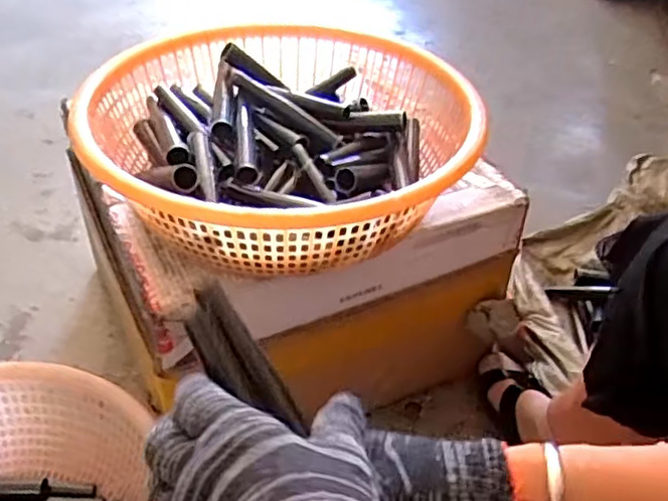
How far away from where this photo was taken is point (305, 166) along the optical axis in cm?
72.0

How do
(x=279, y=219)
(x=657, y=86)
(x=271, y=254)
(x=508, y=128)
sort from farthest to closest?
1. (x=657, y=86)
2. (x=508, y=128)
3. (x=271, y=254)
4. (x=279, y=219)

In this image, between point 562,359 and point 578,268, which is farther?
point 578,268

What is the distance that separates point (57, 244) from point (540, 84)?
3.722 ft

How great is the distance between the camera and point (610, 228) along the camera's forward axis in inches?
45.96

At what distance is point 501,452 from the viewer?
36.7 cm

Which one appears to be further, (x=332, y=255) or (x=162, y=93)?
(x=162, y=93)

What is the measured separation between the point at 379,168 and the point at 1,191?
819mm

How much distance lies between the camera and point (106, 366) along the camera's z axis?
944 mm

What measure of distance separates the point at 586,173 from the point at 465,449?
1.139m

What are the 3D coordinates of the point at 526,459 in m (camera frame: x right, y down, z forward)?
(0.104, 0.113, 0.364)

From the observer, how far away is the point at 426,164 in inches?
30.31

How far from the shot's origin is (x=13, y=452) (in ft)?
2.651

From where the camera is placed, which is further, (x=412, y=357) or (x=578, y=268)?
(x=578, y=268)

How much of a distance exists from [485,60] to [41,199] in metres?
1.048

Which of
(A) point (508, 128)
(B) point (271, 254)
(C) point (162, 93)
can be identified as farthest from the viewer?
(A) point (508, 128)

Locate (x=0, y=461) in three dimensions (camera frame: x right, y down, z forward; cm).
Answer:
(-39.7, 25.1, 80.4)

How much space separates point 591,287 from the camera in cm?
102.9

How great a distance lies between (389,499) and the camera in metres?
0.347

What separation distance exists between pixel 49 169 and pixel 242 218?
0.845m

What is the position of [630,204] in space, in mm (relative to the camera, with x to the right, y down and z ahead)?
(533, -82, 1214)

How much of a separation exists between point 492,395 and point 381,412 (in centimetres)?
14.7

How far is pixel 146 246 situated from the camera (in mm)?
689
